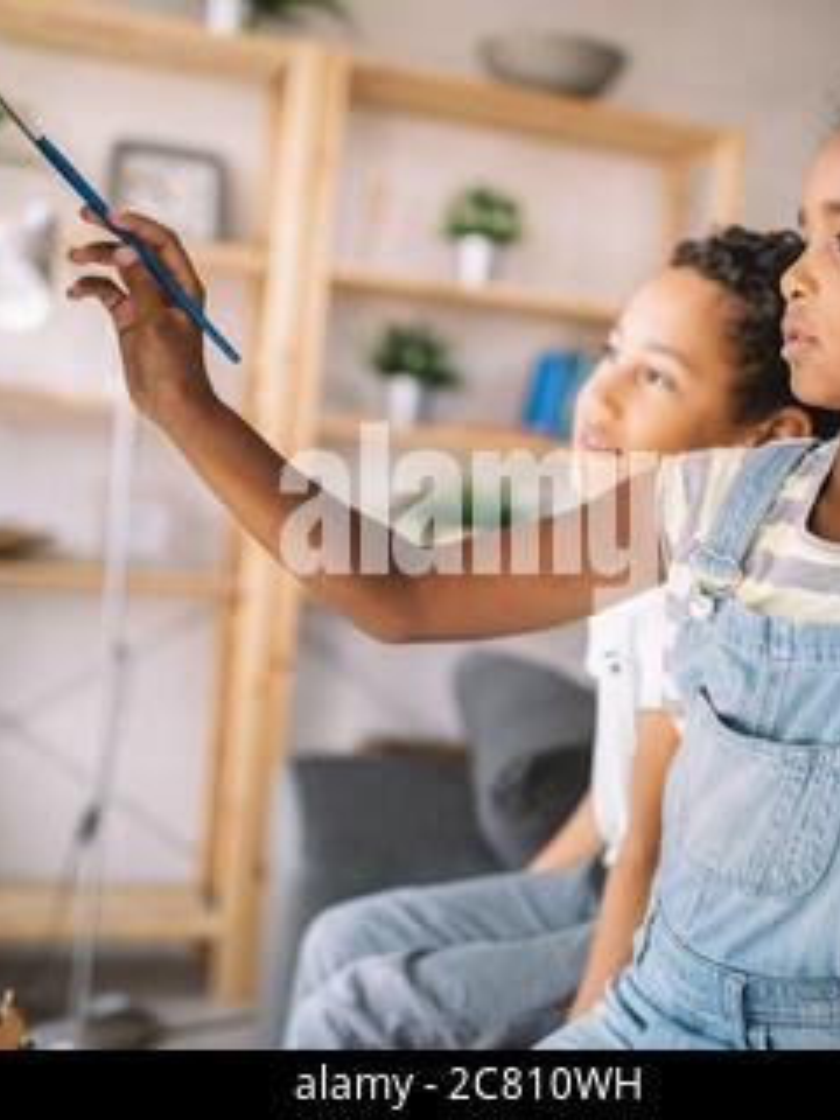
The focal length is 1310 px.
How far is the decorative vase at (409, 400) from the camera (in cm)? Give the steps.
Endpoints: (405, 373), (405, 426)
Physical size ≈ 10.3 cm
Size in the image = 426 − 373 = 53 px
Distance from the camera = focal length × physical size / size in the image = 1310 × 10.3 / 53 = 254.6 cm
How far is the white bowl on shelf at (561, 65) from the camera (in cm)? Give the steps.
Endpoints: (475, 49), (622, 74)
Physical size ≈ 28.4 cm
Size in the image = √((622 − 475)² + (74 − 49)²) = 149 px
Distance from the camera = focal length × physical size / size in the image = 1310 × 28.4 / 149 = 249.7 cm
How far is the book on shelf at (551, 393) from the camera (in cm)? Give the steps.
Endpoints: (568, 346), (539, 435)
Physical size ≈ 18.0 cm
Size in the image = √((568 − 539)² + (435 − 346)²) = 94 px
Distance from the camera = focal length × physical size / size in the image = 1310 × 18.0 / 94 = 250.9 cm
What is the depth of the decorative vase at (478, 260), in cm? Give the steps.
Endpoints: (478, 233), (478, 288)
Physical size ≈ 10.9 cm
Size in the image = 288 − 233 = 55 px
Distance from the camera = focal length × physical size / size in the image = 1310 × 10.9 / 55 = 259.6 cm
